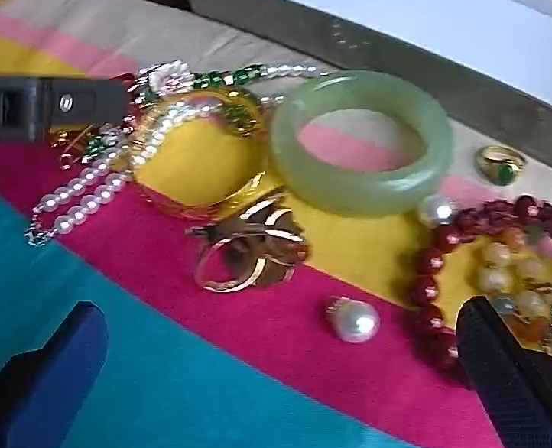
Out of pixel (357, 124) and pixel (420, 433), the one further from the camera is pixel (357, 124).
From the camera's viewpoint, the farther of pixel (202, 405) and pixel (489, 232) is pixel (489, 232).
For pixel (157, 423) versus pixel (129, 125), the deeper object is pixel (129, 125).
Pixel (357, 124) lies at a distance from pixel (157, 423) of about sixteen centimetres.
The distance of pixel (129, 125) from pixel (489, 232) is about sixteen centimetres.
